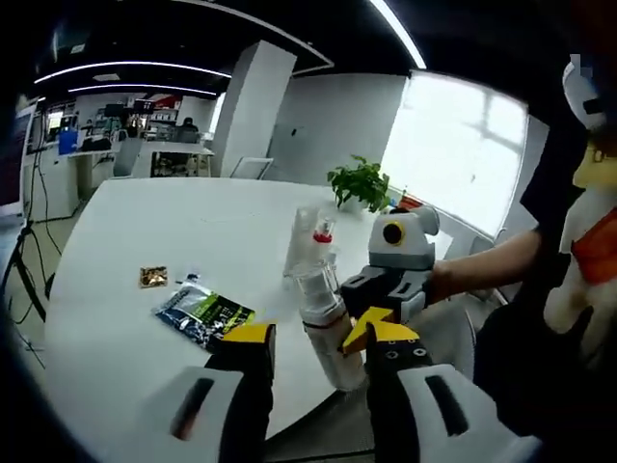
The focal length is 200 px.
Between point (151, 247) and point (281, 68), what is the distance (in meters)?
3.252

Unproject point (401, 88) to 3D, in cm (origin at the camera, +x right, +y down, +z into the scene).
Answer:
(124.1, -200.2, 215.5)

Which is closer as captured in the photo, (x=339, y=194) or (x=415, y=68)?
(x=339, y=194)

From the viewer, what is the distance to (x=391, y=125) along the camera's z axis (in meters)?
2.355

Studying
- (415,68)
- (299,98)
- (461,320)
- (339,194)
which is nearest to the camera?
(461,320)

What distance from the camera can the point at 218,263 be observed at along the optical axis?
44.1 centimetres

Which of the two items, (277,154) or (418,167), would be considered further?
(277,154)

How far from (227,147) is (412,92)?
107.49 inches

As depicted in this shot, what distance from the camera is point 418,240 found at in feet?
0.662

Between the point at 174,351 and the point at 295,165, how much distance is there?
11.616 ft

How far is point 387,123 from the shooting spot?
2395 mm

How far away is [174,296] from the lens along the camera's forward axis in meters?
0.303

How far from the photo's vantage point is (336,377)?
0.137 metres

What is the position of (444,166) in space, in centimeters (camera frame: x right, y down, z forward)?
(160.2, -78.3, 202.0)

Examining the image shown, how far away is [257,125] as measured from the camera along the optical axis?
8.936 ft

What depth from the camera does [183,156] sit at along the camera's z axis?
2758mm

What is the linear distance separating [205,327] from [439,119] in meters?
2.903

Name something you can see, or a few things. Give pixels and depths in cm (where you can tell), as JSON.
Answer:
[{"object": "potted plant", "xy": [359, 183], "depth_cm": 108.4}, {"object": "white round table", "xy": [125, 222]}, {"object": "small gold packet", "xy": [152, 277], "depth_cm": 31.7}, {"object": "green-and-black sachet", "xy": [204, 313], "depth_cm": 29.9}]
